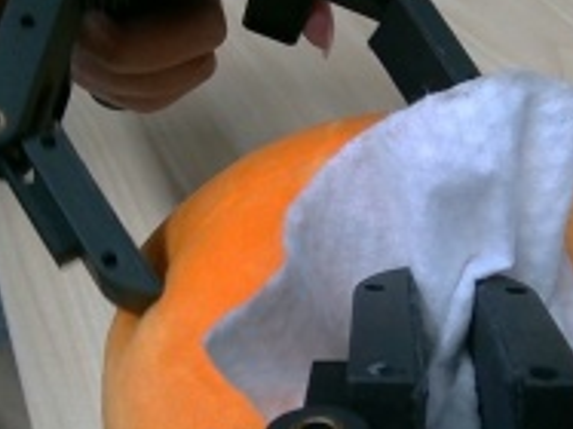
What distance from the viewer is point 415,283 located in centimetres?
10.0

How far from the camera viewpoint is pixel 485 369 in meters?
0.083

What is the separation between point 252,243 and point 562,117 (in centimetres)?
5.9

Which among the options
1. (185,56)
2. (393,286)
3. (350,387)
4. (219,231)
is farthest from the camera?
(185,56)

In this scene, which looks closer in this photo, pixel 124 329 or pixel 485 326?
pixel 485 326

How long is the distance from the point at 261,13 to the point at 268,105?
109mm

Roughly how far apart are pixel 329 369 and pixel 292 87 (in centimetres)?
23.8

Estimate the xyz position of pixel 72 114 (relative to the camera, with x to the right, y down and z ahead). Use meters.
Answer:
(-0.100, -0.046, 0.337)

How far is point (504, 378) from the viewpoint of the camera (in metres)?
0.072

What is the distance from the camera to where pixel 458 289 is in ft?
0.315

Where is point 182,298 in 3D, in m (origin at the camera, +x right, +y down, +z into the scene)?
(-0.018, 0.016, 0.123)

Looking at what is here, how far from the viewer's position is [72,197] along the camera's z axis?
5.63 inches

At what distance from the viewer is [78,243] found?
0.142 m

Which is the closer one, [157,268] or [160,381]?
[160,381]

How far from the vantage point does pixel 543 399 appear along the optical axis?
0.067 meters

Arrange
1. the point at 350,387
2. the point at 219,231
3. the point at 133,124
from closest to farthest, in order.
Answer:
the point at 350,387
the point at 219,231
the point at 133,124

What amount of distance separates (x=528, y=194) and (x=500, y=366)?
4.2 cm

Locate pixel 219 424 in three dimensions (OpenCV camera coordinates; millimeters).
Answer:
(-10, 33, 104)

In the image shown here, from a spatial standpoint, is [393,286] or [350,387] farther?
[393,286]

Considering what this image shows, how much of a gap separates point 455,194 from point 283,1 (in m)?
0.110

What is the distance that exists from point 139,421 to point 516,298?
6.4 cm

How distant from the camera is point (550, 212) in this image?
4.26 inches

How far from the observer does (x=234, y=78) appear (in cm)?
32.4
